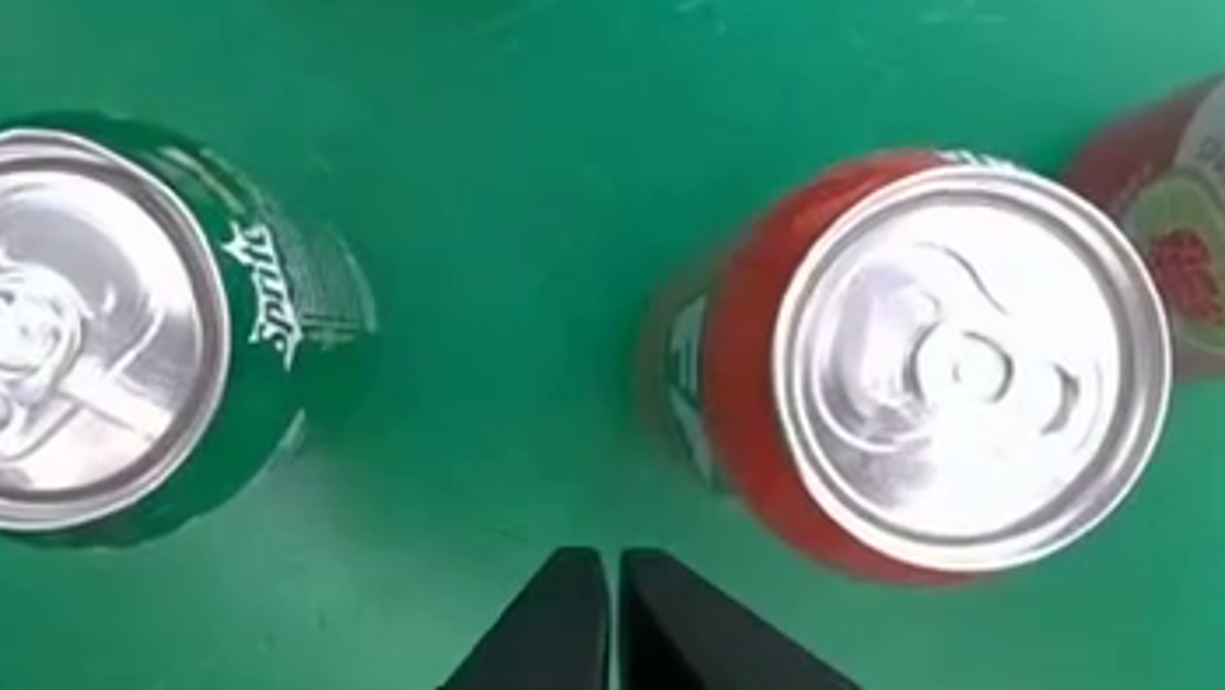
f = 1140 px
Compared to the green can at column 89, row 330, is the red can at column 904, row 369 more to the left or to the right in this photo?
right

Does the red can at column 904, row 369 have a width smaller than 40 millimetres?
no

